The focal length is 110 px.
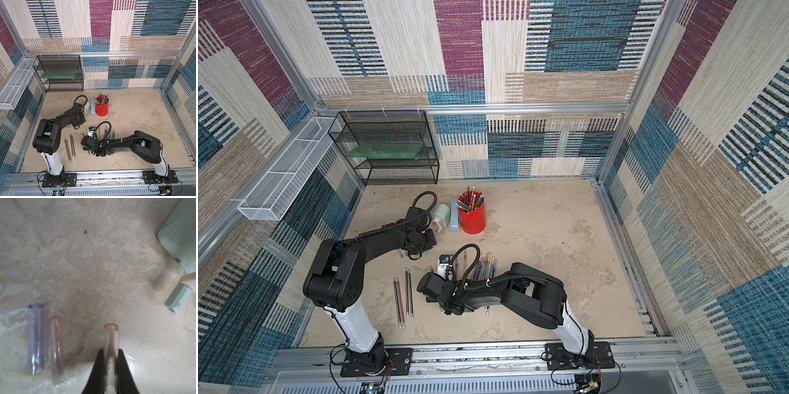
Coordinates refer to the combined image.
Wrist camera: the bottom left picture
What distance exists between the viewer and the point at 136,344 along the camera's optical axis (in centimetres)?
9.5

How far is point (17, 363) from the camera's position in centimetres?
9.1

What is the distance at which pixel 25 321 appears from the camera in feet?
0.288

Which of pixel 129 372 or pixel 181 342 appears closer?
pixel 129 372

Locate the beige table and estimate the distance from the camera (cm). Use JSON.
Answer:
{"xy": [79, 257], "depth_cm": 8.5}

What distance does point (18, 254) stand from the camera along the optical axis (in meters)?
0.083

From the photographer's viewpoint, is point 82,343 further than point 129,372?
Yes

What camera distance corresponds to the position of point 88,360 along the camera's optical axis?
0.093m

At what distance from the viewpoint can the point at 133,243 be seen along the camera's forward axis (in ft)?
0.282

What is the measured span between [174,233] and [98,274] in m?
0.061

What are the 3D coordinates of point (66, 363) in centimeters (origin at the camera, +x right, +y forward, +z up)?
(-2.4, 9.3, -5.0)

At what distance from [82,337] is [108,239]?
0.075 meters

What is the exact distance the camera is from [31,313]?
0.270 feet

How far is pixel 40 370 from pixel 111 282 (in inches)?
3.25

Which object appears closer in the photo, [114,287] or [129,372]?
[129,372]

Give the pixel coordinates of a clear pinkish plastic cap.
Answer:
(111,335)

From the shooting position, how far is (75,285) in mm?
87

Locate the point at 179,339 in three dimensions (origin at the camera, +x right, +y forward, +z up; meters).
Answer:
(0.080, 0.099, -0.040)

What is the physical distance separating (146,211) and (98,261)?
55 mm
